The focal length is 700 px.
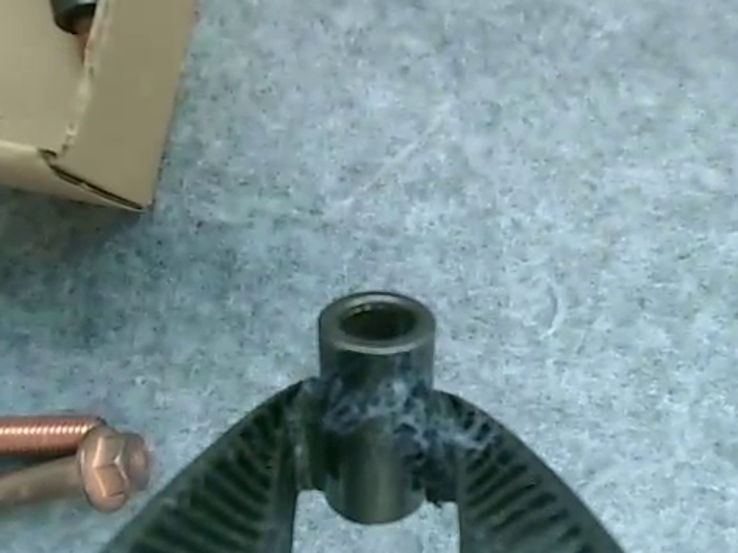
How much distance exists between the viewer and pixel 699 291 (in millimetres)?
173

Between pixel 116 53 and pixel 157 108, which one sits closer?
pixel 116 53

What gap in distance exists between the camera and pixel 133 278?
0.184 m

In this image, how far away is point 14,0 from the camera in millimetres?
191

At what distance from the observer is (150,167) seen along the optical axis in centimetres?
17.8

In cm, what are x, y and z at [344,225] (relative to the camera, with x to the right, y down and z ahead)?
(-0.6, -1.3, 18.1)

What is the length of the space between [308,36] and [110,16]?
5.9cm

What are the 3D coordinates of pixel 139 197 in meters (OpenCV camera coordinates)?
(-0.055, -0.019, 0.176)

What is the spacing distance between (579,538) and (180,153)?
0.139 m

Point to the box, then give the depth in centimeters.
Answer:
(36, 53), 18.9 centimeters

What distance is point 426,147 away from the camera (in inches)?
7.13

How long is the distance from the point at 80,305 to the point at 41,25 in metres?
0.074

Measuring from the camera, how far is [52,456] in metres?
0.179

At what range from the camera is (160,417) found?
0.593 ft

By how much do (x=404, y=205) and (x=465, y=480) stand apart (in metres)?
0.092

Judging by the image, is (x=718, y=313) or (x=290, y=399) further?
(x=718, y=313)

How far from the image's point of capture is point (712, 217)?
0.572ft

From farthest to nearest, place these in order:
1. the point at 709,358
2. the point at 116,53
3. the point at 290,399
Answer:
the point at 709,358
the point at 116,53
the point at 290,399

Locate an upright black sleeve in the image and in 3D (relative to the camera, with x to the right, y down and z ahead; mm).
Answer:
(374, 366), at (1, 13, 106)
